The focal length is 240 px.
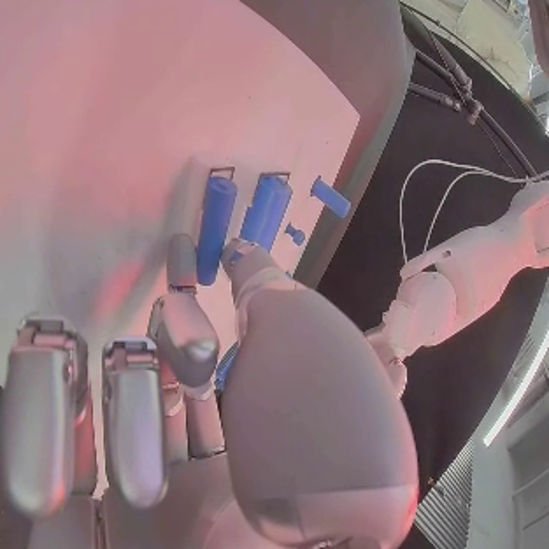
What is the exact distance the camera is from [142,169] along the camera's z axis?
8.7 centimetres

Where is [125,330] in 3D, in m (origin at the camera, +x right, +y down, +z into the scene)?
(-0.089, 0.025, 0.121)

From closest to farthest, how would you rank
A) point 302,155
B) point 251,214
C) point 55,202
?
point 55,202, point 251,214, point 302,155

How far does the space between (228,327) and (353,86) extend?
0.268m

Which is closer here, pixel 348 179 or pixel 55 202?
pixel 55 202

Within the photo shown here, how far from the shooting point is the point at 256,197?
14.5 centimetres

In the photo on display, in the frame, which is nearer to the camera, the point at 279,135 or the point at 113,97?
the point at 113,97

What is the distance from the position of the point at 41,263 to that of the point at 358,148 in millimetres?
428

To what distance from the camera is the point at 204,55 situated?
8.6cm

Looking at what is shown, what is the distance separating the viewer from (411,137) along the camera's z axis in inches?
24.78

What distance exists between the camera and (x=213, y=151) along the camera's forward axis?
0.118m

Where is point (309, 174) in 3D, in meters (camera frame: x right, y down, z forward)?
(0.038, -0.084, 0.244)

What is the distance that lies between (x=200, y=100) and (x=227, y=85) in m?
0.018

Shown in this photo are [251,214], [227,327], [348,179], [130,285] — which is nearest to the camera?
[130,285]

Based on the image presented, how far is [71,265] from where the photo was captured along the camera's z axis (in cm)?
7.4

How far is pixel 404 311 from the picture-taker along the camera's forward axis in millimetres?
345

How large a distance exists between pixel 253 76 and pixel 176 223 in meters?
0.078

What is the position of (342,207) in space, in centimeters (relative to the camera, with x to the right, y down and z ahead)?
(7.1, -5.6, 24.3)

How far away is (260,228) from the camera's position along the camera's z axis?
5.99 inches

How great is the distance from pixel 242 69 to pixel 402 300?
0.347 meters

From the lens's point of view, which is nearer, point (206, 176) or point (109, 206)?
point (109, 206)

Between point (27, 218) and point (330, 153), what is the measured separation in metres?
0.282

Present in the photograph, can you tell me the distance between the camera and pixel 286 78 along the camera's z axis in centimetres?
14.0
